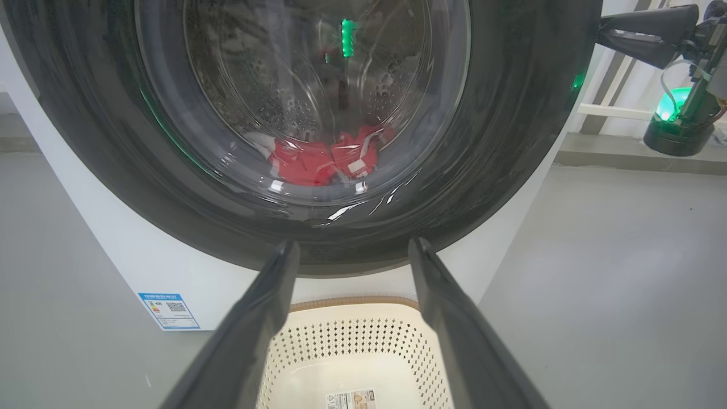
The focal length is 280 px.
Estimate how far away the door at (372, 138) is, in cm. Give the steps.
Real size ≈ 45.0 cm
Edge pixels: (63, 138), (556, 138)
Size in pixels = 556 − 63 = 493 px
Distance = focal length × real size / size in pixels = 280 × 45.0 / 493 = 25.6 cm
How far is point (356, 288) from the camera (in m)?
0.445
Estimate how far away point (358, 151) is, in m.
0.374
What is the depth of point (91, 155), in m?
0.246
